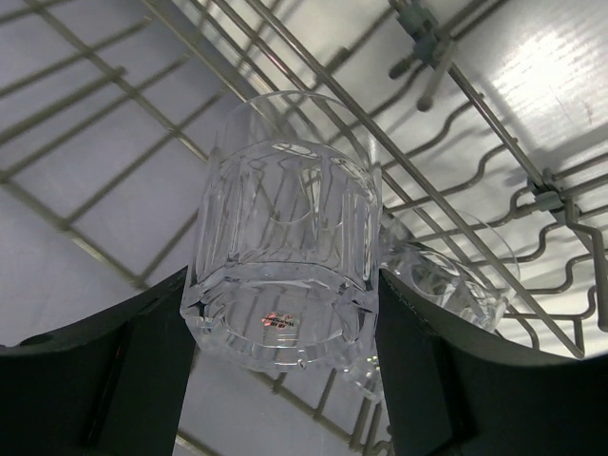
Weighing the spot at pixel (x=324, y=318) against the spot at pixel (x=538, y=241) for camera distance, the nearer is the spot at pixel (x=324, y=318).
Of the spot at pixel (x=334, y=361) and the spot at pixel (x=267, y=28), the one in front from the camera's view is the spot at pixel (x=334, y=361).
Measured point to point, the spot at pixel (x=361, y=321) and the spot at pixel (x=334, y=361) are 1.9 centimeters apart.
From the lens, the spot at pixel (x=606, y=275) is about 13.9 centimeters away.
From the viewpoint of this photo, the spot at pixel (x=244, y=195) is 11.9 centimeters away.
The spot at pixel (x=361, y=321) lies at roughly 11.8 centimeters from the camera.
